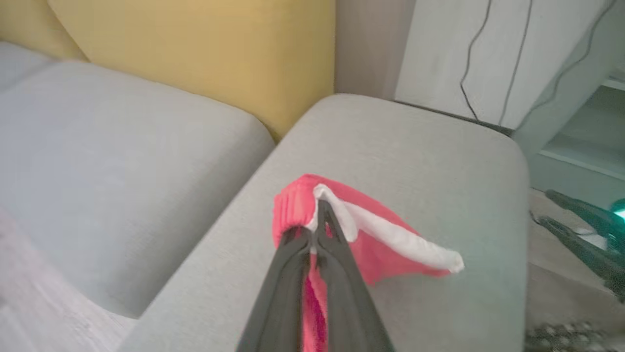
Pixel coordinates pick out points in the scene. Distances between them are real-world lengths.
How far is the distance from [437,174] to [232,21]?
573 millimetres

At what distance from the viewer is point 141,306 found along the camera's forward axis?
480 mm

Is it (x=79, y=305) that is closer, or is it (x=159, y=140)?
(x=159, y=140)

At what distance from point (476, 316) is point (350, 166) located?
0.323 metres

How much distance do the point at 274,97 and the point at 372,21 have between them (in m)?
0.366

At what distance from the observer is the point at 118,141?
62.0cm

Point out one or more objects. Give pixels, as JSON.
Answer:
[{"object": "garment", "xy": [381, 235]}]

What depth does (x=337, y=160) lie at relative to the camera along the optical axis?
0.514 metres

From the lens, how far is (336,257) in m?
0.077

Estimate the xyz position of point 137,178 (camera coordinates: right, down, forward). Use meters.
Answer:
(-0.405, -0.018, 0.541)

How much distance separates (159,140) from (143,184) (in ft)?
0.479

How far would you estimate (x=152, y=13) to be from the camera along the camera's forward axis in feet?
2.133

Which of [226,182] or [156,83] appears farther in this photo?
[156,83]

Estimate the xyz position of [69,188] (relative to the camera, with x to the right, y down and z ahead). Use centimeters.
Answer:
(-57.2, 0.4, 53.4)

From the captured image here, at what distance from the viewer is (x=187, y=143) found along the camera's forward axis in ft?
2.006

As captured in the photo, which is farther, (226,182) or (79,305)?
(79,305)

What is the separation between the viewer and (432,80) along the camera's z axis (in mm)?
970

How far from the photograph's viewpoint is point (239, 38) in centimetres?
56.5
